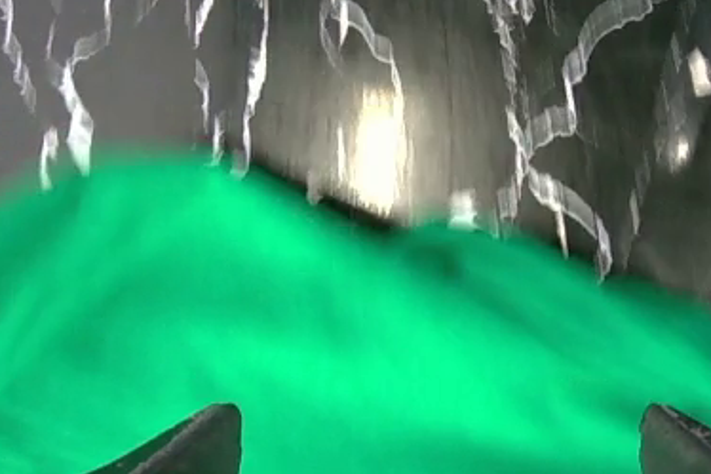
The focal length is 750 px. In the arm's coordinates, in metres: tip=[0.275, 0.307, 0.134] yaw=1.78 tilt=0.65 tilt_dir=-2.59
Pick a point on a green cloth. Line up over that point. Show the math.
Green cloth: pixel (441, 385)
Going straight down, the gripper lands at: (523, 303)
Offset right in the image ≈ -0.029 m
Offset up in the image ≈ -0.031 m
Image right, in the arm's axes = (cos(yaw), sin(yaw)) = (cos(1.78), sin(1.78)) = (-0.208, 0.978)
Image up, in the arm's axes = (-sin(yaw), cos(yaw)) = (-0.978, -0.208)
Move = offset right × image right + offset up × image up = -0.029 × (-0.208, 0.978) + (-0.031) × (-0.978, -0.208) = (0.036, -0.022) m
Goal = tip + move = (0.275, 0.307) + (0.036, -0.022) = (0.311, 0.285) m
Distance to move = √(0.036² + (-0.022)²) = 0.042 m
Lined up before moving (within 0.02 m)? 0.042 ≥ 0.02, so no
